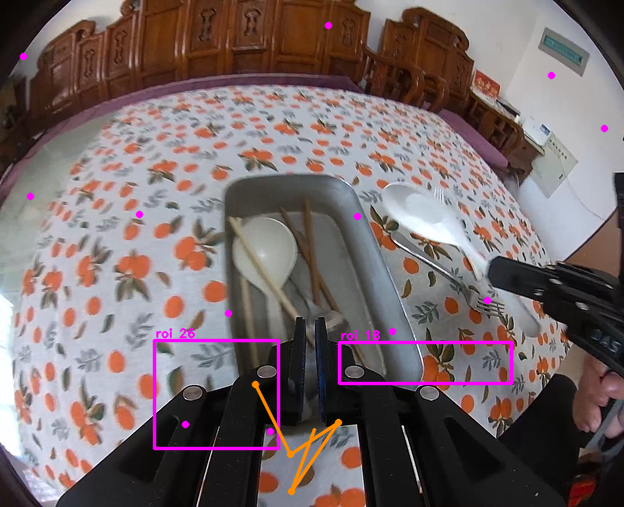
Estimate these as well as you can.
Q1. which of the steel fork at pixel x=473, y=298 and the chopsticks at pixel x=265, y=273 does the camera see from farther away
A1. The steel fork.

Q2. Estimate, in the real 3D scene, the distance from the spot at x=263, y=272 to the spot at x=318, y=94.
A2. 534 mm.

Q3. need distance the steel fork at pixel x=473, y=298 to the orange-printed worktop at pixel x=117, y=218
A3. 457 mm.

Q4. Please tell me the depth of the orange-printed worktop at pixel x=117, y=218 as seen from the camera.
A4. 222 mm.

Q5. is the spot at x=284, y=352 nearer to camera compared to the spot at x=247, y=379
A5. No.

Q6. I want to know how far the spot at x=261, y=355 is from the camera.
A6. 181 mm.

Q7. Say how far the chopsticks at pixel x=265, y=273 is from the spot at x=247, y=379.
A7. 130 mm.

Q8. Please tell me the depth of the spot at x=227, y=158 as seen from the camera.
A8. 302 mm.

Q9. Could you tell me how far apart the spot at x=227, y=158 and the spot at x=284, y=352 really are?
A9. 298 mm.

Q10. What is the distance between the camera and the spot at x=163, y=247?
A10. 216 mm.

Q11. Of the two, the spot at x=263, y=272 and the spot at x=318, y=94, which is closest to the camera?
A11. The spot at x=263, y=272.

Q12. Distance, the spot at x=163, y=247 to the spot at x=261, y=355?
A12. 150 mm.

